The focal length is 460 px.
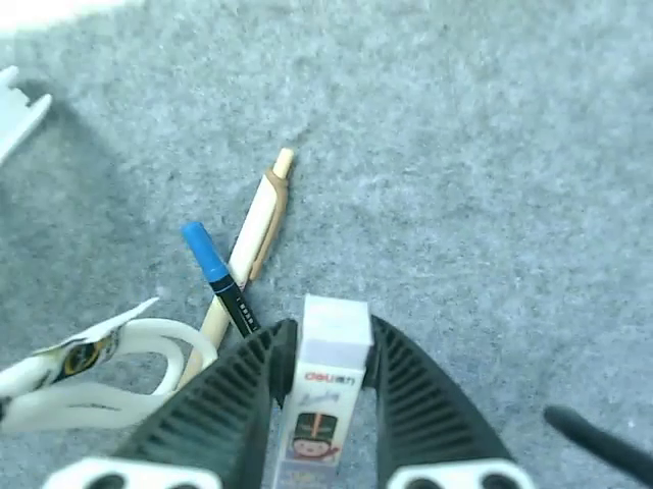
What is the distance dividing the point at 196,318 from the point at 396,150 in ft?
0.401

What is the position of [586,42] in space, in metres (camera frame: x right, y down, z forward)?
(0.091, -0.075, 0.169)

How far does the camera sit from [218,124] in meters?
0.194

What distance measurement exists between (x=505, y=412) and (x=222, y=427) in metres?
0.165

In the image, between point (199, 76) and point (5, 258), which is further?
point (5, 258)

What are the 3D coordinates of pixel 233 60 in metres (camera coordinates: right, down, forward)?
(-0.043, -0.075, 0.187)

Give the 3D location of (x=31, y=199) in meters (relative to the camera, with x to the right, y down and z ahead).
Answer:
(-0.143, -0.021, 0.215)

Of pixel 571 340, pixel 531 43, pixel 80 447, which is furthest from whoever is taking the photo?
pixel 80 447

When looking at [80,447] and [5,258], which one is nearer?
[5,258]

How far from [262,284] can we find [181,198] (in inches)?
2.09

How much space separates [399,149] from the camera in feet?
0.616

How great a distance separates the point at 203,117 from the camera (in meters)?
0.194

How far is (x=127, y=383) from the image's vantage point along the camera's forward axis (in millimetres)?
236

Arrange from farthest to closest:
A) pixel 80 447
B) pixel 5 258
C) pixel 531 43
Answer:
pixel 80 447, pixel 5 258, pixel 531 43

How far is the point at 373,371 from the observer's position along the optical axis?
4.61 inches

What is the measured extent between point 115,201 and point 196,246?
5.2cm

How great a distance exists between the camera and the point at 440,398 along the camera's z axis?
0.096 meters

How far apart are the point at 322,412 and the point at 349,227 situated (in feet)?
0.306

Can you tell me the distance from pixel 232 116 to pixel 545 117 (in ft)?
0.411

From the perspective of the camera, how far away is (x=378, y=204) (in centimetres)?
19.5

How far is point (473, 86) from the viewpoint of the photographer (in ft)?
0.584

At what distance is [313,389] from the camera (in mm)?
119

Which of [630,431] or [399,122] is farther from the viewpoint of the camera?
[630,431]
